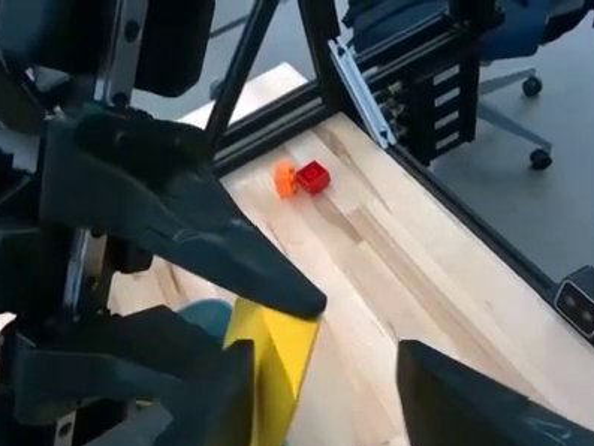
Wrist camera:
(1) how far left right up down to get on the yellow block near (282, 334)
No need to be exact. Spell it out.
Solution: left by one centimetre; up by zero centimetres
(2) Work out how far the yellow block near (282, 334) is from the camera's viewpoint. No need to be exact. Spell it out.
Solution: eleven centimetres
